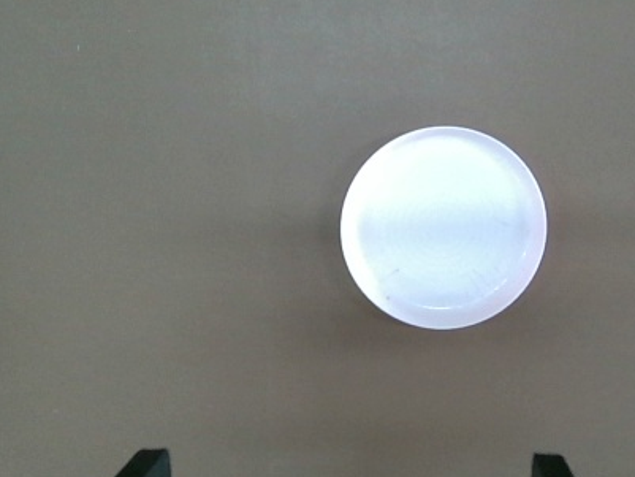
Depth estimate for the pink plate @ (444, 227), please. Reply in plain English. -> The pink plate @ (444, 227) lies at roughly 0.555 meters from the camera.
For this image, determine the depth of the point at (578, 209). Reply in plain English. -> The estimated depth of the point at (578, 209) from the camera is 0.540 meters.
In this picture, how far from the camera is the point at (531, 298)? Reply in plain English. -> From the lens, the point at (531, 298) is about 0.561 meters away.
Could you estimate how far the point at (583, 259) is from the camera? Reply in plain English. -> Measured from the camera, the point at (583, 259) is 0.548 meters away.
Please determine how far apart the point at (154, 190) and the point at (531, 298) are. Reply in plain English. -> Between the point at (154, 190) and the point at (531, 298), the distance is 0.366 meters.
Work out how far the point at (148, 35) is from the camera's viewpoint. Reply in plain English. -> Looking through the camera, the point at (148, 35) is about 0.562 meters away.
